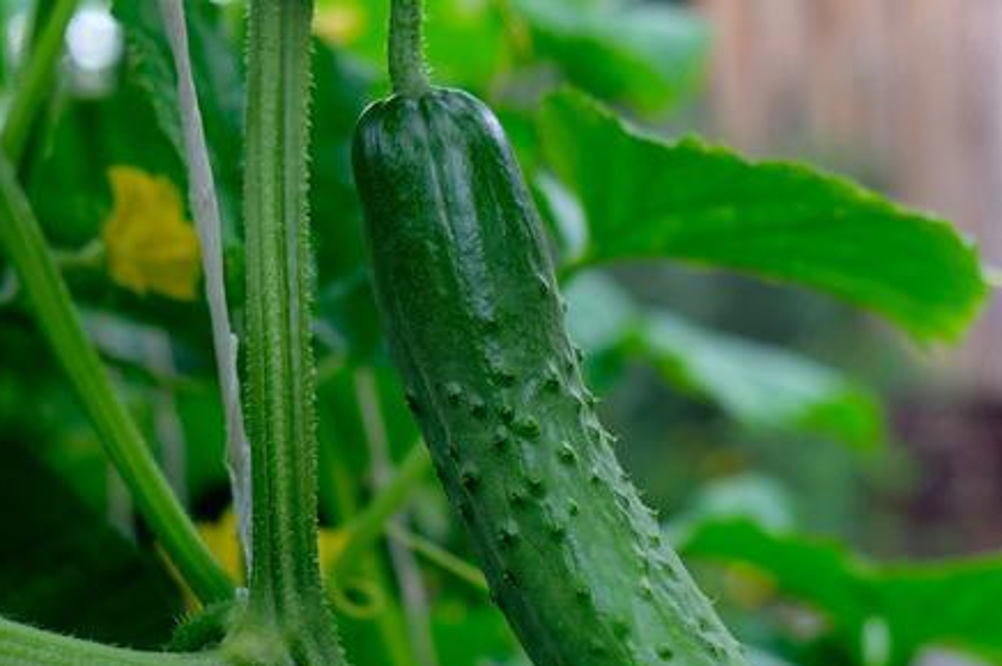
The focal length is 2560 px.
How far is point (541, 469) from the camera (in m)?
0.348
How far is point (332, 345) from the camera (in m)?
0.499
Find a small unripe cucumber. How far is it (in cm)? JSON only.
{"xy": [561, 490], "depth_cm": 34.8}
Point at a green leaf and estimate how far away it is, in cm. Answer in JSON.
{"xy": [973, 595], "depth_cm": 61.1}
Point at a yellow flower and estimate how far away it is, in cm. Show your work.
Pixel: (150, 237)
Edge pixels: (122, 166), (173, 297)
Apparent size = sqrt((173 - 122)**2 + (297 - 166)**2) = 141 px
Real size ~ 2.6 cm
Depth = focal length * real size / apparent size = 2560 * 2.6 / 141 = 47.2 cm
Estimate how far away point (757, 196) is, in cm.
46.6
